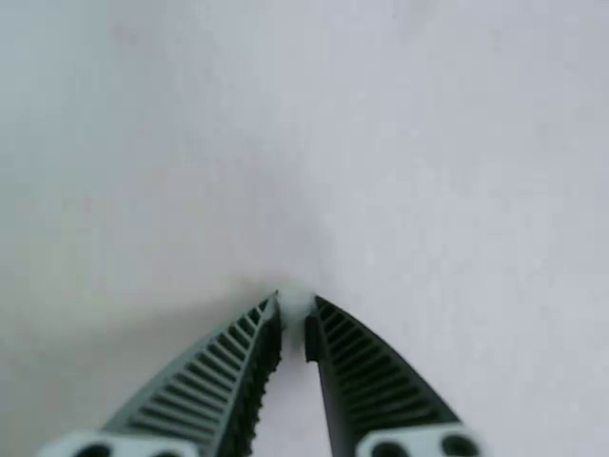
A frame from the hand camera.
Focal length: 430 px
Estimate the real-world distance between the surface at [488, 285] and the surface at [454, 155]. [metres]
0.049 m
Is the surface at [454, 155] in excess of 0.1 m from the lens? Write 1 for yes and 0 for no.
1
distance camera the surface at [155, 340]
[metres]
0.145 m
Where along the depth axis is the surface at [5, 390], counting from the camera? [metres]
0.142 m
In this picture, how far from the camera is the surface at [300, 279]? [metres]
0.149 m
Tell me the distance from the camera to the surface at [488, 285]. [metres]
0.157 m
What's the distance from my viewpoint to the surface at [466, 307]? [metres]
0.156 m
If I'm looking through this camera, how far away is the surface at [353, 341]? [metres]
0.108 m
